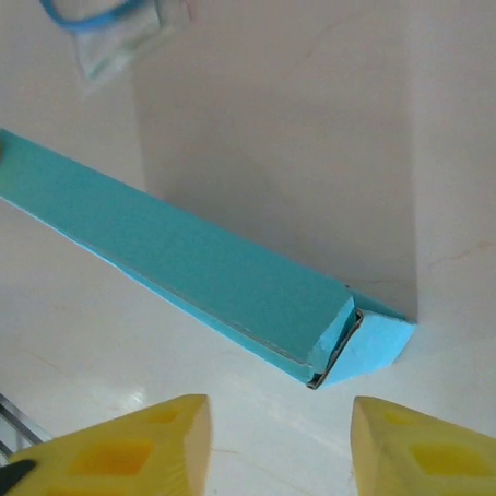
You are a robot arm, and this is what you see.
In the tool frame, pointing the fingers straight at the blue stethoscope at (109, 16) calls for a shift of 143 millimeters left and 95 millimeters up.
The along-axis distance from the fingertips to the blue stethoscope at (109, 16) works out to 335 millimeters.
